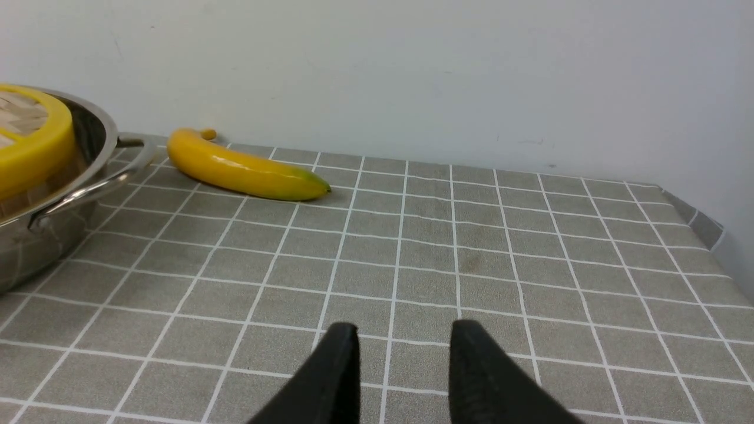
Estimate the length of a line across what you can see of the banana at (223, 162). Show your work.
Physical size ~ 15.6 cm
Endpoints: (168, 139), (309, 199)
Apparent size = sqrt((309 - 168)**2 + (199 - 139)**2) = 153 px
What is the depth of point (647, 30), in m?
0.510
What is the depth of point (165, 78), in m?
0.570
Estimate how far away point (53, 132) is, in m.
0.372
